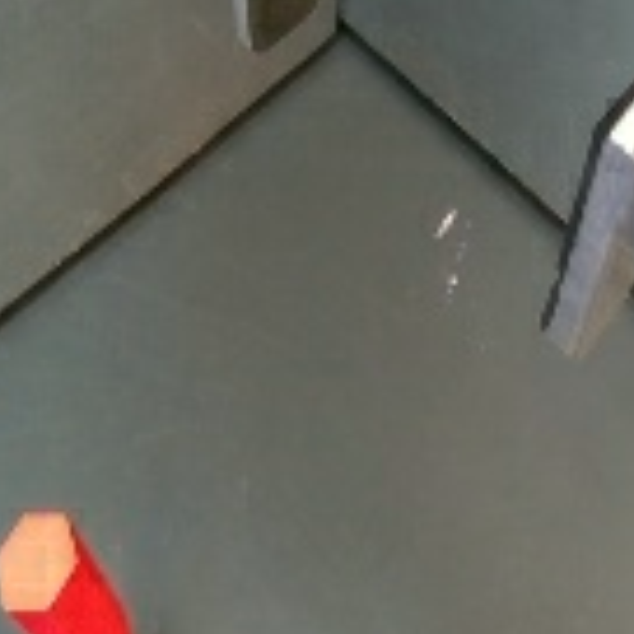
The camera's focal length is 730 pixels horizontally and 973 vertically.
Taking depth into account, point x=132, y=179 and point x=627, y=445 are 258 millimeters apart.
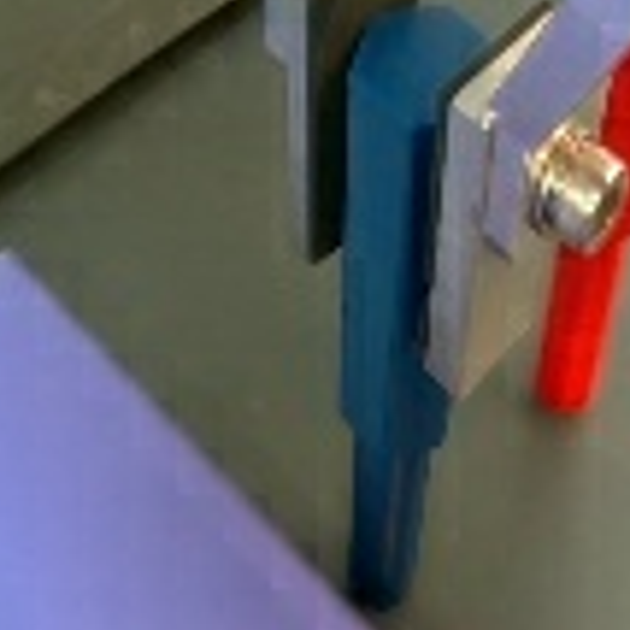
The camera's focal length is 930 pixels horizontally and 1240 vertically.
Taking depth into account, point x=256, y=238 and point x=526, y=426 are 87 millimeters apart.
